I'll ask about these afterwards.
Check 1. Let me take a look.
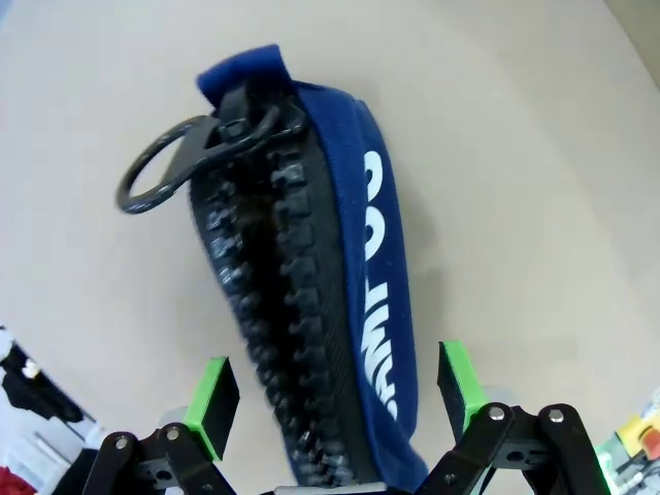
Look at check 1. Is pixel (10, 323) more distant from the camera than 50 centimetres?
no
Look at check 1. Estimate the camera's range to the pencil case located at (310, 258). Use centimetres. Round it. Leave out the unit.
9
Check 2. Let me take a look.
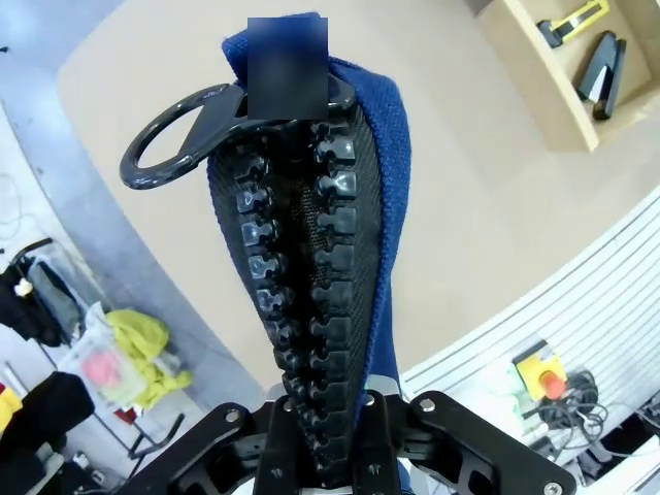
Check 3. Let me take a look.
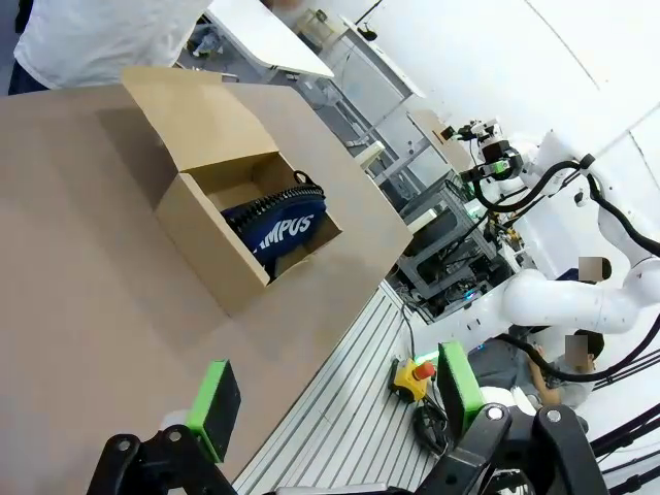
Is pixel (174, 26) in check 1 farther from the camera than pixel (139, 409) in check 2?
no
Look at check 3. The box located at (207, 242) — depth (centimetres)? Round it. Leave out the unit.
45
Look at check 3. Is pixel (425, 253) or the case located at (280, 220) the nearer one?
case located at (280, 220)
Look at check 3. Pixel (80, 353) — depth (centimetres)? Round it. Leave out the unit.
31
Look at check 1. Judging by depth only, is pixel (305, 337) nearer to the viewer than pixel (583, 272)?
yes
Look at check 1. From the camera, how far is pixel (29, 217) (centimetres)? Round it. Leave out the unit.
19
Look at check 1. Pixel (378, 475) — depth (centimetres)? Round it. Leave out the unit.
12
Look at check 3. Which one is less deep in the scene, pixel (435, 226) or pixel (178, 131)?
pixel (178, 131)
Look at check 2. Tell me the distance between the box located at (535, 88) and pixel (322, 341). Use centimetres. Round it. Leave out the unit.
39
